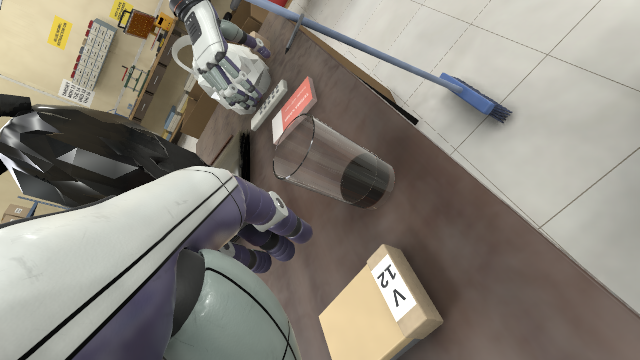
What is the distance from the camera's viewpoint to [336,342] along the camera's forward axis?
0.304 metres

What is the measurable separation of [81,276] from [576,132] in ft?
3.744

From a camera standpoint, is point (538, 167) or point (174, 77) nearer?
point (538, 167)

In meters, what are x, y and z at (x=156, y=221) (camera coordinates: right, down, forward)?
(-0.038, 0.010, 0.076)

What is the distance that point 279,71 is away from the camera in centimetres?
75.3

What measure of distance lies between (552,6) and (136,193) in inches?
55.89

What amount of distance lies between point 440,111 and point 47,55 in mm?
5669

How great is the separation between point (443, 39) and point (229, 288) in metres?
1.610

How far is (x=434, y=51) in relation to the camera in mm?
1459

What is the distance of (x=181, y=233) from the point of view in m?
0.081

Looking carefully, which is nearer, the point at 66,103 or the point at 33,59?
the point at 33,59

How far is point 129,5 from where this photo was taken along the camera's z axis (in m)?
4.533

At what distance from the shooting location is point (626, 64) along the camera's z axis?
34.05 inches

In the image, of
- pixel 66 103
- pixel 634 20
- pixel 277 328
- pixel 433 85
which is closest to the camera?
pixel 277 328

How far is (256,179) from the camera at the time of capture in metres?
0.644

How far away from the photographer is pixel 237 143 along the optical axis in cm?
72.7

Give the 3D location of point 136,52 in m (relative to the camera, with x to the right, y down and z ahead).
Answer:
(-2.755, -1.914, 4.903)

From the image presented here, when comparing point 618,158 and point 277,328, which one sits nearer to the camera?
point 277,328

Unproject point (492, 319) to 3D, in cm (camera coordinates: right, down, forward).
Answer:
(12.2, 9.8, 23.1)

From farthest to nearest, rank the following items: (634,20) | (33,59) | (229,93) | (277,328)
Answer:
(33,59), (634,20), (229,93), (277,328)

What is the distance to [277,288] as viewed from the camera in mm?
455

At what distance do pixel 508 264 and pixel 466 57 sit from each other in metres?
1.282

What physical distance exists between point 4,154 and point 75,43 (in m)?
5.443
